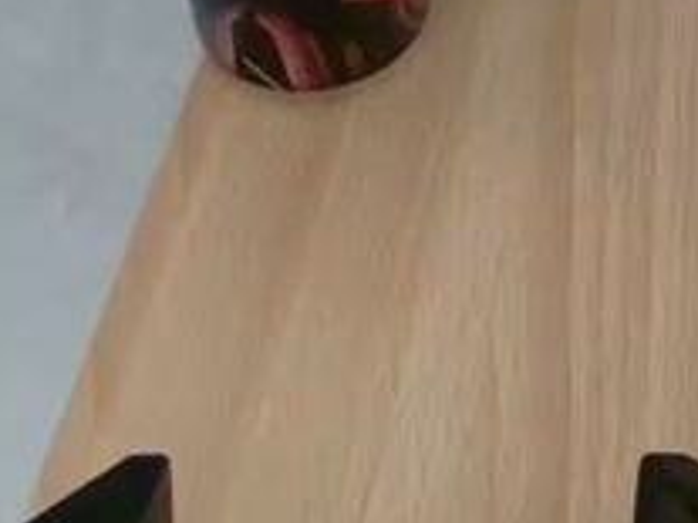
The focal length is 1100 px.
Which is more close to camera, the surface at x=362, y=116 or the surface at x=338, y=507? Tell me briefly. That's the surface at x=338, y=507.
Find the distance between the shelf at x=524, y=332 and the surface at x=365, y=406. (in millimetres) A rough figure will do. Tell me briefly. Best guess: 40 mm.
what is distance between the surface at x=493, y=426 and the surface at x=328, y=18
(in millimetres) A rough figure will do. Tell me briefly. Close to 105 mm.
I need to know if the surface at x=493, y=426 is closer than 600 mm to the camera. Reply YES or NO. YES
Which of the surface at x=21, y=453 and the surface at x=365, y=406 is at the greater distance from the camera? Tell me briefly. Looks like the surface at x=21, y=453.
